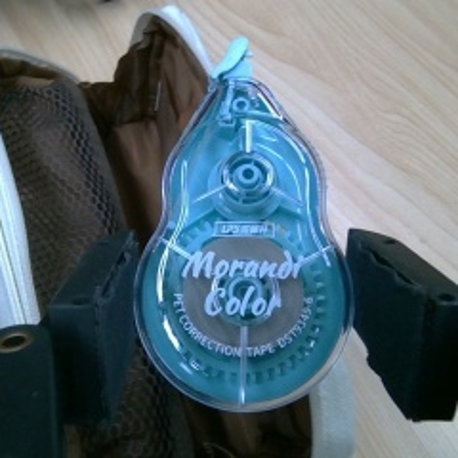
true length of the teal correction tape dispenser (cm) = 6.1
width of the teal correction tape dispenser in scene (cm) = 3.8
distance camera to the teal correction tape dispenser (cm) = 8.0
